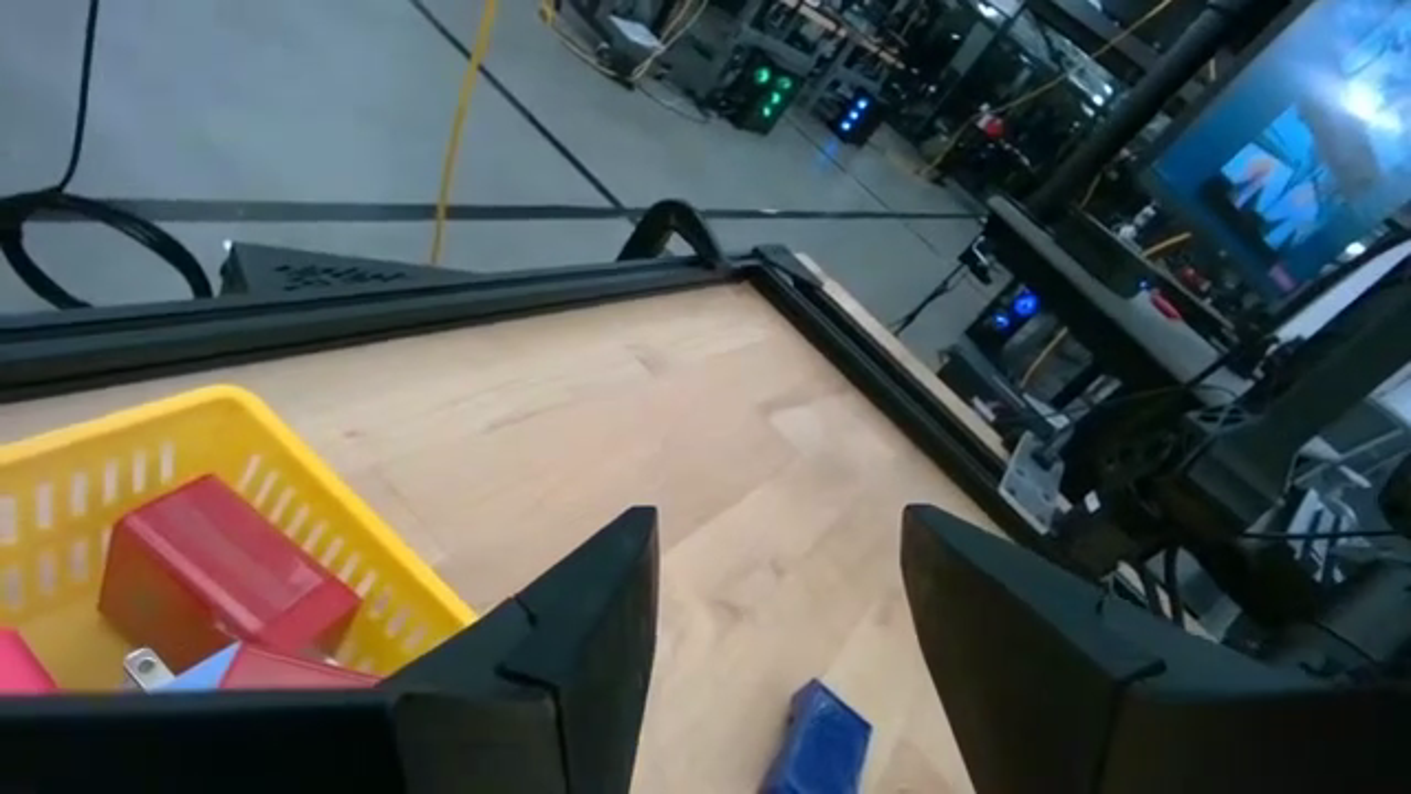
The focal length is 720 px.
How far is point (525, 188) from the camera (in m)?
2.382
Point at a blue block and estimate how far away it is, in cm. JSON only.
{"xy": [834, 731], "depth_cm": 29.9}
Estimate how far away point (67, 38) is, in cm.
163.9
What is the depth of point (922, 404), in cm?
63.4
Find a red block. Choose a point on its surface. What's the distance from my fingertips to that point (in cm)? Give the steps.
Where the fingertips would meet: pixel (777, 529), depth ~ 11.0 cm
Red block: pixel (212, 583), depth ~ 17.7 cm
Forward = object depth - fingertip depth = 17.7 - 11.0 = 6.7 cm
Right of the fingertips ~ -13.5 cm
Down from the fingertips ~ 2.6 cm
Total distance = sqrt(forward**2 + right**2 + down**2) = sqrt(6.7**2 + (-13.5)**2 + 2.6**2) = 15.3 cm
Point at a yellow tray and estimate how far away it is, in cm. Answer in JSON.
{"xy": [80, 473], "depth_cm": 17.8}
